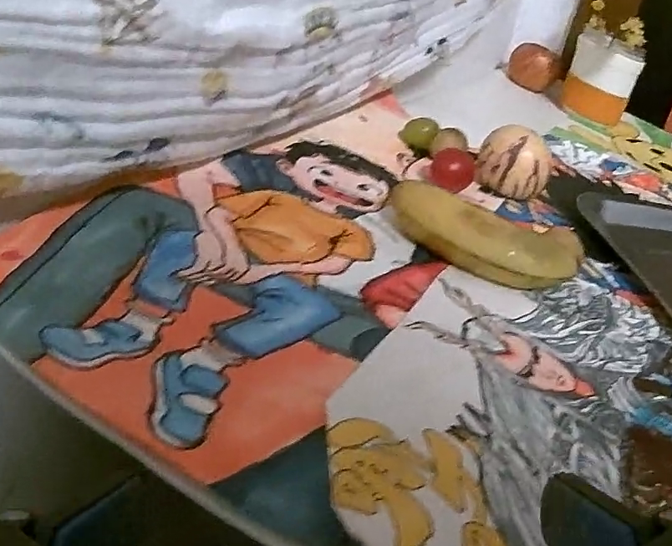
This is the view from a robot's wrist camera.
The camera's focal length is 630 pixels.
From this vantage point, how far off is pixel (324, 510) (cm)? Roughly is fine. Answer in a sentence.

Relative to the camera, pixel (324, 510) sits at a depth of 17 cm.

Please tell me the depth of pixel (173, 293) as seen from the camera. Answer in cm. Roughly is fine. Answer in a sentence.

From the viewpoint of this photo, pixel (173, 293) is 24 cm away.

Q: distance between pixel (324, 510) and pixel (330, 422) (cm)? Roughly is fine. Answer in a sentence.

The distance of pixel (324, 510) from pixel (330, 422) is about 3 cm.

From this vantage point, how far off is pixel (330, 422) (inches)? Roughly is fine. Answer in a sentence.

In camera coordinates, pixel (330, 422) has a depth of 8 in.

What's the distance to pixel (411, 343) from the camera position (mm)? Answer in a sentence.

The z-distance from the camera to pixel (411, 343) is 247 mm.

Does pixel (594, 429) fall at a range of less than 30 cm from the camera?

yes

